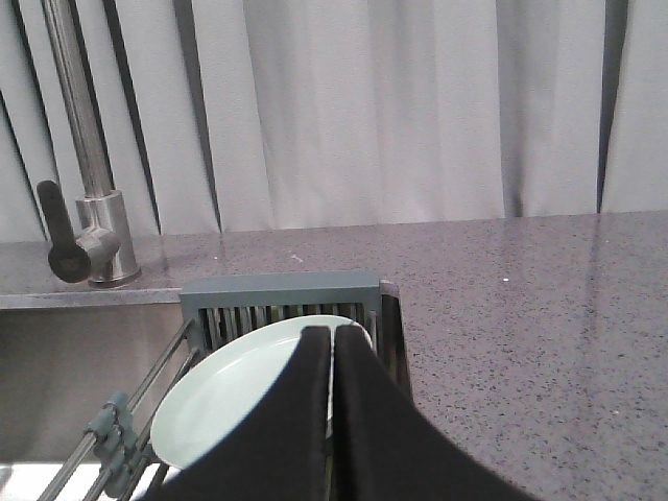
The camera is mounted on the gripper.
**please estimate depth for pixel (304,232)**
0.67 metres.

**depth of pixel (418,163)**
0.63 metres.

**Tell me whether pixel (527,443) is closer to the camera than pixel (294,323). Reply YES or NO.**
YES.

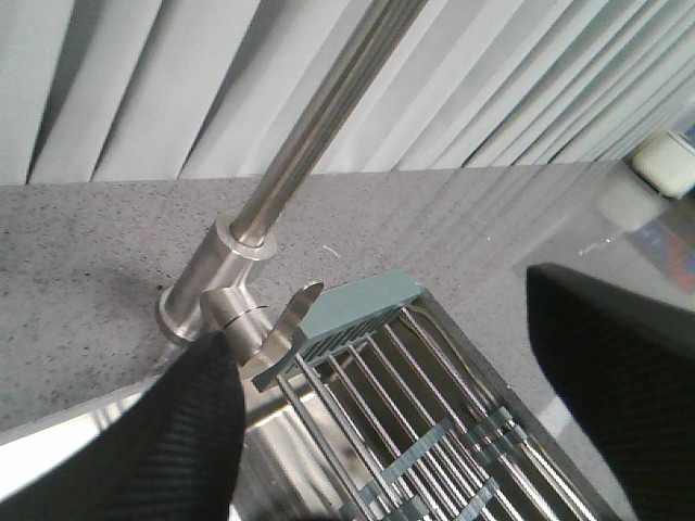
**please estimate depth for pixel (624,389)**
0.08 metres.

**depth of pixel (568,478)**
0.51 metres.

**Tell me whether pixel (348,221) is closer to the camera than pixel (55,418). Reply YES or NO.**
NO.

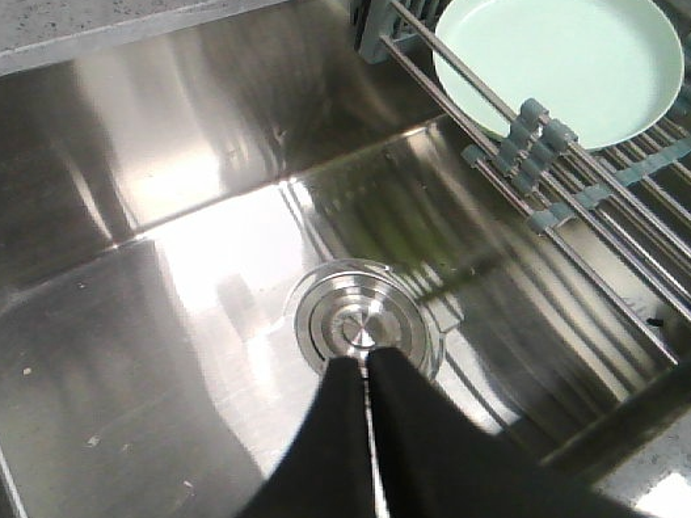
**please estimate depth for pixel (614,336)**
0.55 metres.

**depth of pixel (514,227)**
0.59 metres.

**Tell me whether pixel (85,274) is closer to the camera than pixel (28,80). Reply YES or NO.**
NO.

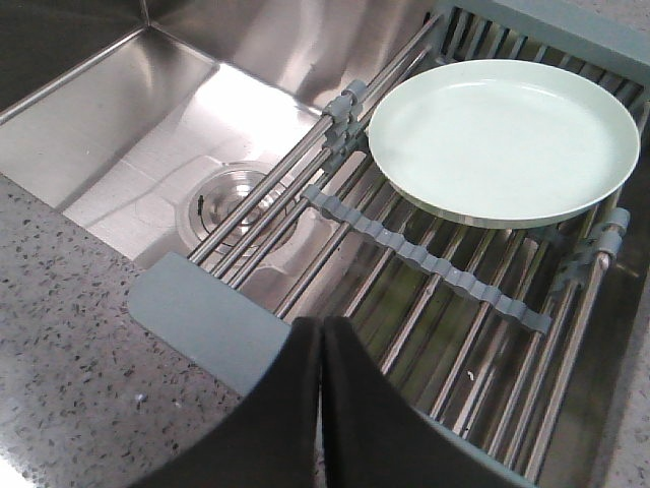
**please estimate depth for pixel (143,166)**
0.48 metres.

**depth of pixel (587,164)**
0.34 metres.

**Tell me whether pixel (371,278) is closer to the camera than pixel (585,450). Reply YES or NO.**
NO.

